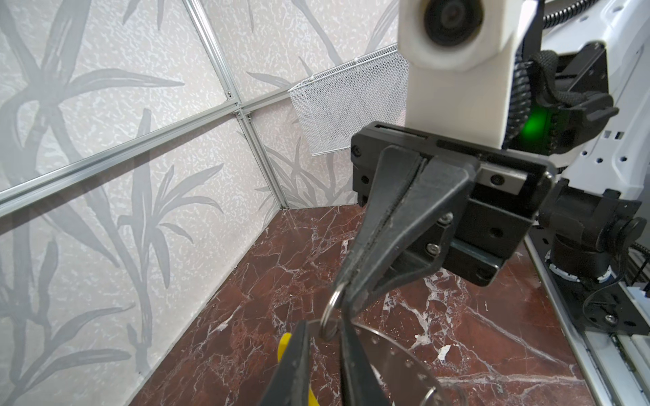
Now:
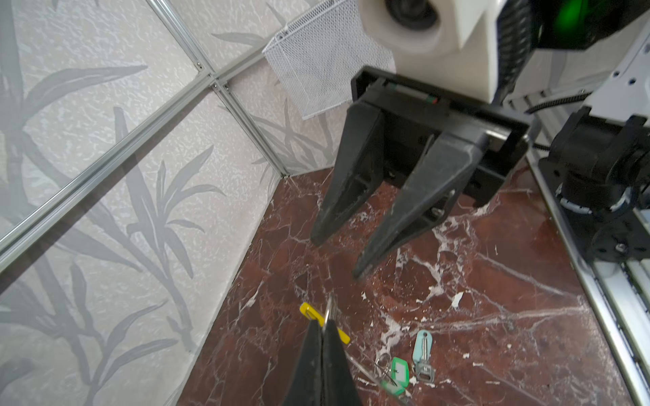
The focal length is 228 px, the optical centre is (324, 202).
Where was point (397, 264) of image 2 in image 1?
[384, 307]
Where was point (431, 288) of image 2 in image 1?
[417, 337]
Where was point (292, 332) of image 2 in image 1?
[261, 365]
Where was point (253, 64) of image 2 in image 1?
[277, 102]
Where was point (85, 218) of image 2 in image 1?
[82, 197]
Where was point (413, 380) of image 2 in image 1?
out of view
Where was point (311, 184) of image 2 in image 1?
[308, 218]
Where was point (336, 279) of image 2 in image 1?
[318, 314]
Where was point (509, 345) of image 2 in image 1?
out of view
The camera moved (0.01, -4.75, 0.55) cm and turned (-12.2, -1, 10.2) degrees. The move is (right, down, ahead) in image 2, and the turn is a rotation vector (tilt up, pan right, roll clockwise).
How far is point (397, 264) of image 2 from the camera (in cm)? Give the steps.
In image 1: (384, 307)
Lens distortion: small, but non-square pixels can throw off triangulation
Depth by eye: about 45.0 cm
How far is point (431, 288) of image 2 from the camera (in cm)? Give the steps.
In image 1: (417, 337)
Lens distortion: small, but non-square pixels can throw off triangulation
Depth by eye: about 39.5 cm
